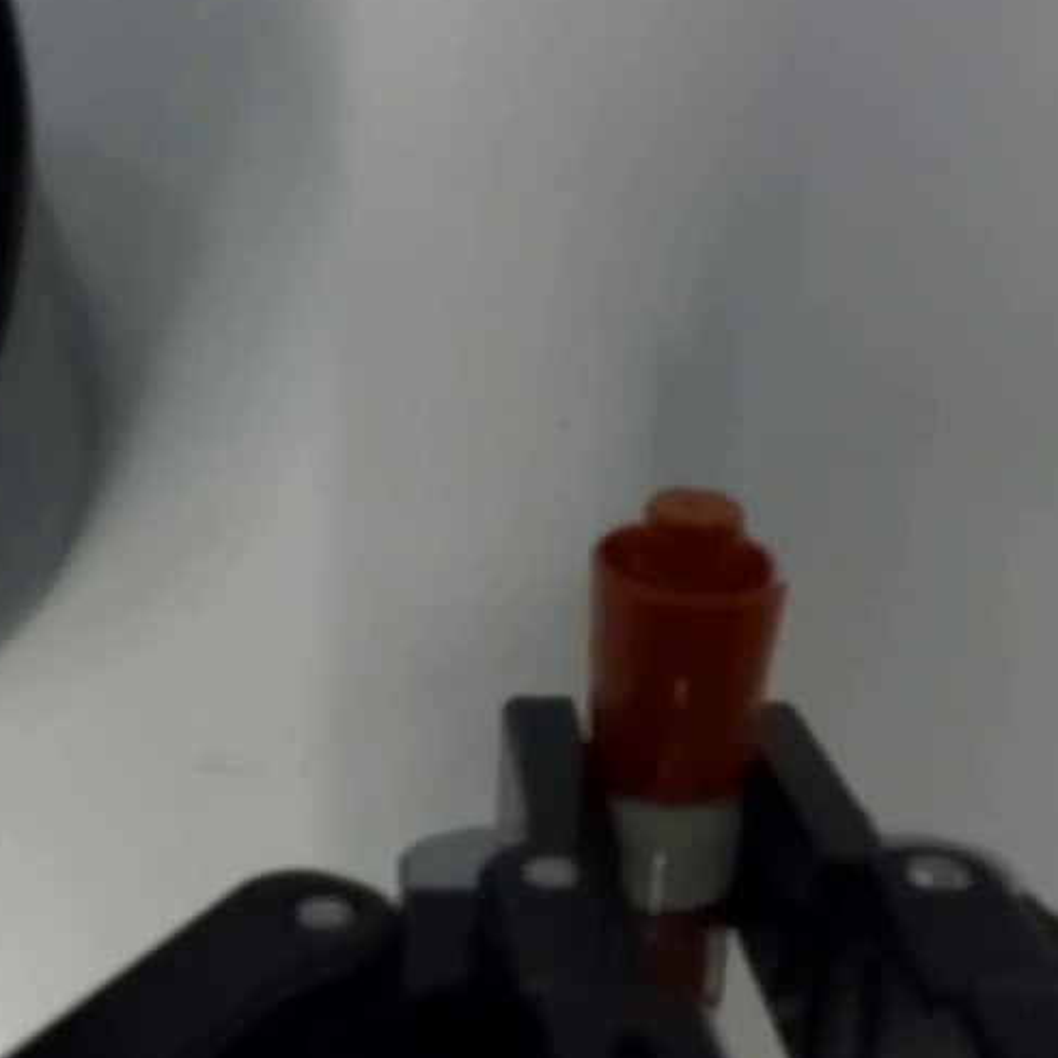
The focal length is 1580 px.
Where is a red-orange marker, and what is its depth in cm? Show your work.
Location: (686, 669)
Opposite edges: (593, 725), (750, 753)
Apparent span = √((750 − 593)² + (753 − 725)²) = 159 px
True span ≈ 1.5 cm
Distance = focal length × true span ÷ apparent span = 1580 × 1.5 ÷ 159 = 14.9 cm
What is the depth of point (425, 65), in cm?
22.2
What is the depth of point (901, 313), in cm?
22.4
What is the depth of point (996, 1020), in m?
0.10
